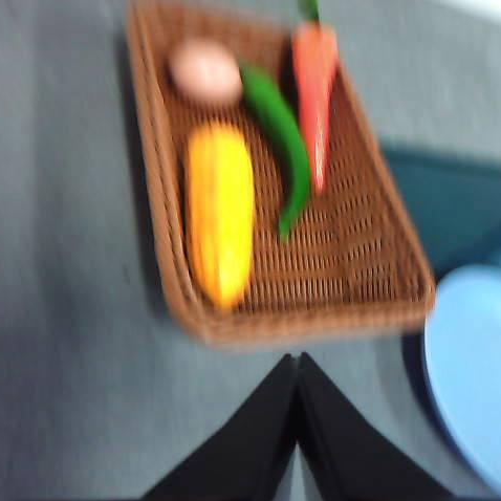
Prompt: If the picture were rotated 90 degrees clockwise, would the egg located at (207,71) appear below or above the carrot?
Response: above

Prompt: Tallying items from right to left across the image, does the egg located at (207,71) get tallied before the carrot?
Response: no

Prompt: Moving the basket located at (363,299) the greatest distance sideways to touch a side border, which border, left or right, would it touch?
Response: left

